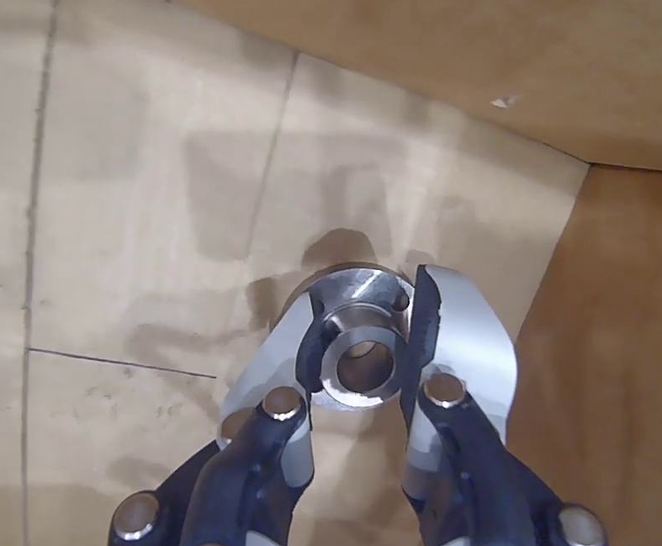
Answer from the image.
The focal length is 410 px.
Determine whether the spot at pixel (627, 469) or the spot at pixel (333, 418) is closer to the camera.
the spot at pixel (627, 469)
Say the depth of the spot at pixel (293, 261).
around 13.7 cm
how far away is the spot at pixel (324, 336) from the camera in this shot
around 11.3 cm
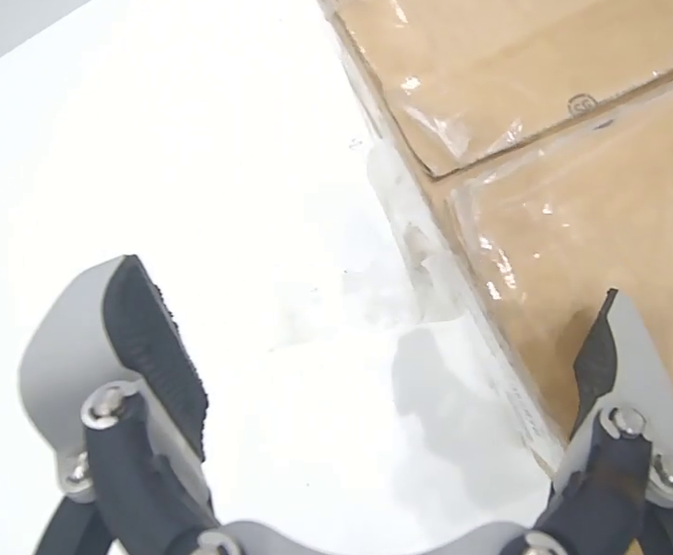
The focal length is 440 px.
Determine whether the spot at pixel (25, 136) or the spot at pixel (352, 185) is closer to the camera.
the spot at pixel (352, 185)
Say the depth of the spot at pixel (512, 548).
around 5.9 cm
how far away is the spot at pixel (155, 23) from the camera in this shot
around 41.0 cm
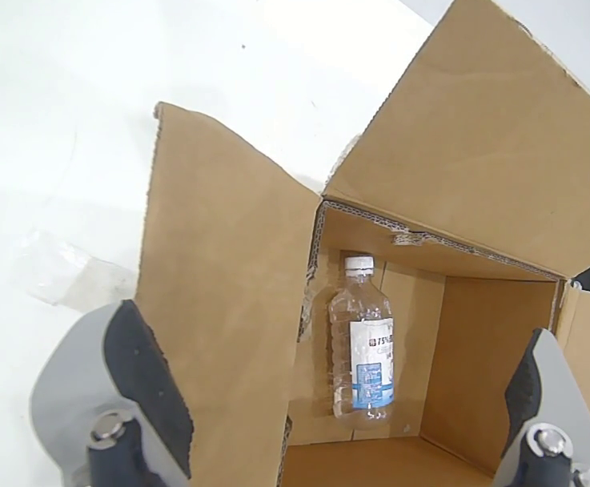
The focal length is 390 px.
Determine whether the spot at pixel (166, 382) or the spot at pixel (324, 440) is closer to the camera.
the spot at pixel (166, 382)
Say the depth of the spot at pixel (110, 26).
around 34.1 cm
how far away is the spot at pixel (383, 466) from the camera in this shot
around 35.9 cm
